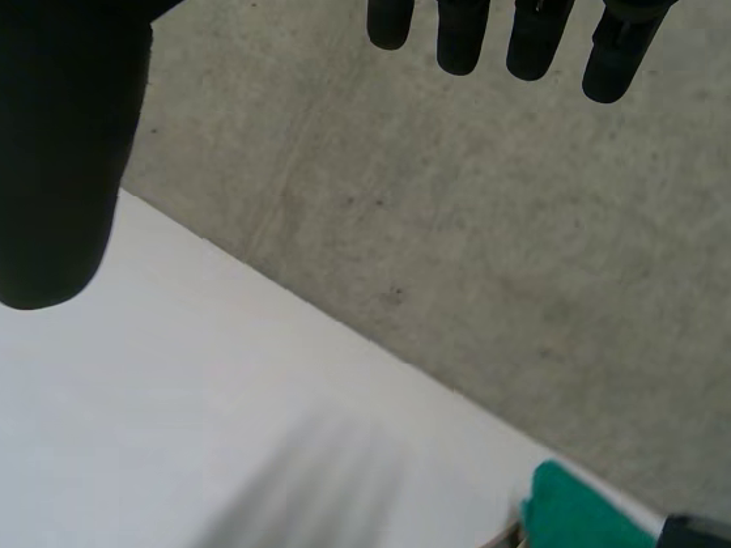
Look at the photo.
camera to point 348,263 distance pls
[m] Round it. Roughly 0.69m.
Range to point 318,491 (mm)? Roughly 440mm.
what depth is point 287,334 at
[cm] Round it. Roughly 61cm.
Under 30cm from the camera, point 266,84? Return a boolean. False
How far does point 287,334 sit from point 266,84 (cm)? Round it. Roughly 33cm.
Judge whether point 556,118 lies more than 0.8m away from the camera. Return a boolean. False
